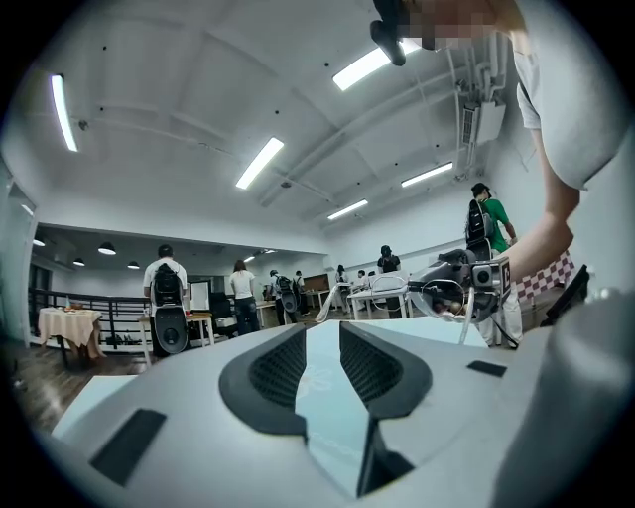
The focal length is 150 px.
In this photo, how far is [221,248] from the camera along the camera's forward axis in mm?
5101

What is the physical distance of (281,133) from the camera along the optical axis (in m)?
2.212

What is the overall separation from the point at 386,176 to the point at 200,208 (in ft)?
14.389

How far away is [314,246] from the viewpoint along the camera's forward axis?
16.469 feet

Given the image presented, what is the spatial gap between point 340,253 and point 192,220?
14.328 feet

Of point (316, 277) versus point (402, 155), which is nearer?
point (402, 155)

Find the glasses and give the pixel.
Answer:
(443, 295)

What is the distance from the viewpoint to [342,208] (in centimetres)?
396.2

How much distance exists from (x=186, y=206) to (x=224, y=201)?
86.6cm

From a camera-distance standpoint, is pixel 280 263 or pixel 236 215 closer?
pixel 236 215

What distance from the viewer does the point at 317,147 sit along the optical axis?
2.490 meters

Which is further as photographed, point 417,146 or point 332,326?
point 417,146

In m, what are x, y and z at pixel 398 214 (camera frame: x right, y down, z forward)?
(2.406, -1.149, 4.267)

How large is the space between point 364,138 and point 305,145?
1.167 meters

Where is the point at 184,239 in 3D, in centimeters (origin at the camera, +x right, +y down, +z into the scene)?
(-260.9, -23.6, 229.0)

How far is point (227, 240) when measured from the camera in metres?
2.958

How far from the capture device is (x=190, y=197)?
241.2 cm

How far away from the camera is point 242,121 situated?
1.822 meters
